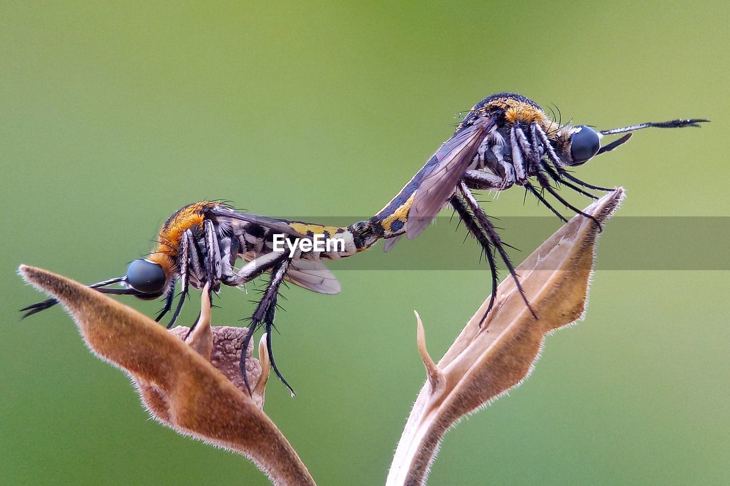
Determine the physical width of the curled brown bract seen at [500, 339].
0.3 centimeters
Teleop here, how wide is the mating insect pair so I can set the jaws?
0.5 centimeters
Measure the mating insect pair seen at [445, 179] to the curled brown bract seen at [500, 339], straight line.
0.8 centimeters
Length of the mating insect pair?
2.5 centimeters
